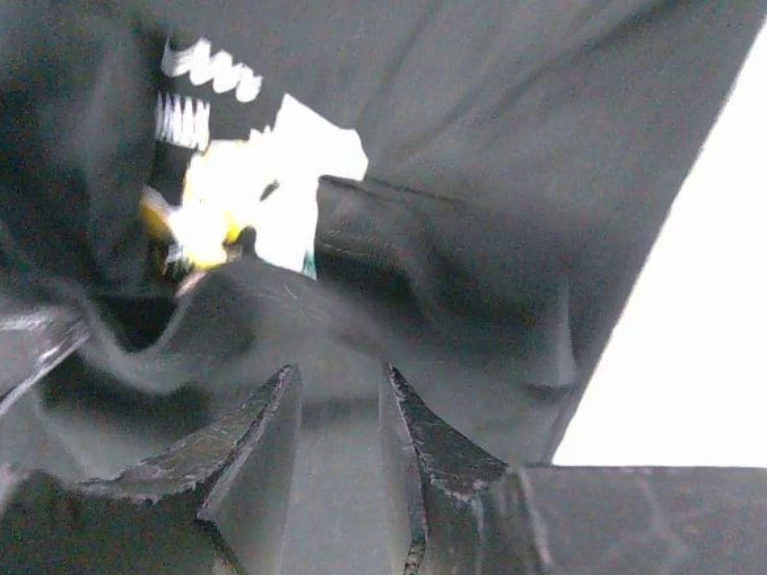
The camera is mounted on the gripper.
From the end effector fingertips to the black cloth @ (534,132) it is 3.3 inches.
